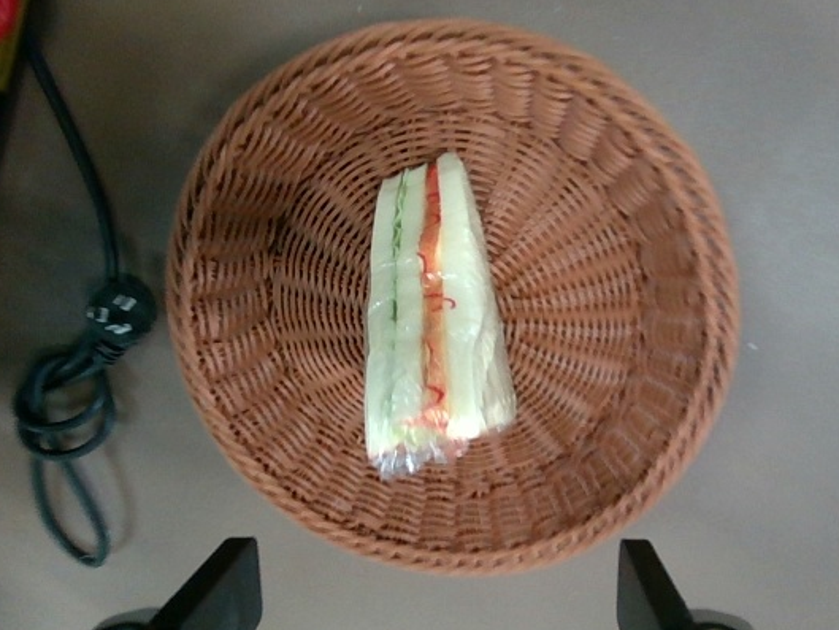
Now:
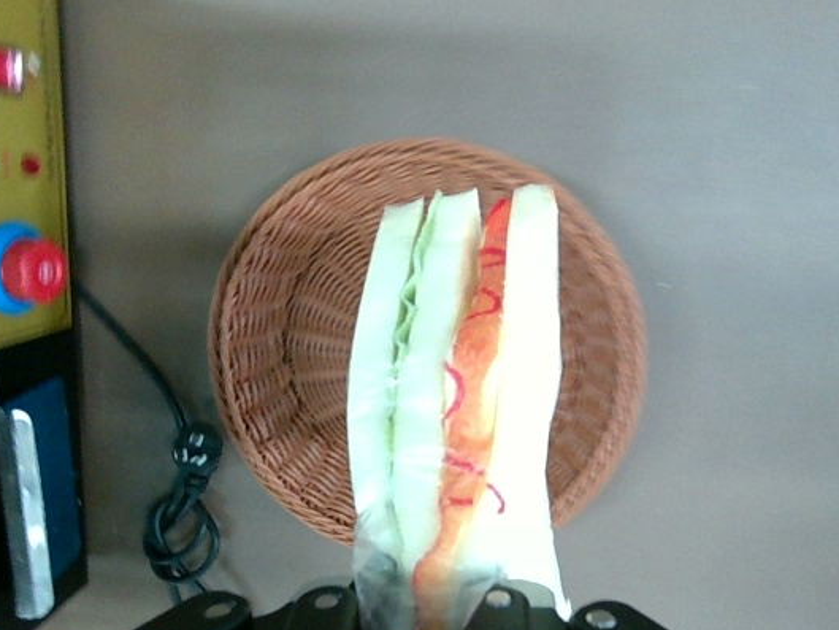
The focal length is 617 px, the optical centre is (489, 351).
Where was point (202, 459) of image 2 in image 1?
[123, 329]
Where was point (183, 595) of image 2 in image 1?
[45, 475]
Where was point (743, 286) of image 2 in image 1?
[837, 383]
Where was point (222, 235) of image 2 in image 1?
[250, 61]
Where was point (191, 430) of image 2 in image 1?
[121, 288]
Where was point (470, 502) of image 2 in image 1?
moved
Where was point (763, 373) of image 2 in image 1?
[809, 484]
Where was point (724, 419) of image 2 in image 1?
[742, 515]
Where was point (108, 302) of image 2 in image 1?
[67, 82]
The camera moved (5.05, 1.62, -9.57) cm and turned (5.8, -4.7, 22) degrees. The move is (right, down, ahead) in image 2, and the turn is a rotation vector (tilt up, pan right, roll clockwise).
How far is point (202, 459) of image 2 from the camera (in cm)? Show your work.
Same point in image 1: (123, 329)
Lens distortion: small
Without the rotation = (123, 329) rotated by (-5.8, 4.7, -22) degrees = (213, 515)
Disparity in y = 515 - 459 = 56 px
Pixels from centre = 515 - 351 = 164 px
Depth = (focal length × move down - pixels from centre × move ahead) / disparity = (617 × 1.62 - 164 × (-9.57)) / 56 = (999.54 - (-1569.48)) / 56 = 2569.02 / 56 = 45.9 cm
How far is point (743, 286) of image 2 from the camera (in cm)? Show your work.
Same point in image 1: (837, 383)
Lens distortion: small
Without the rotation = (837, 383) rotated by (-5.8, 4.7, -22) degrees = (904, 298)
Disparity in x = 904 - 743 = 161 px
Pixels from centre = 904 - 489 = 415 px
Depth = (focal length × move right - pixels from centre × move ahead) / disparity = (617 × 5.05 - 415 × (-9.57)) / 161 = (3115.85 - (-3971.55)) / 161 = 7087.4 / 161 = 44.0 cm
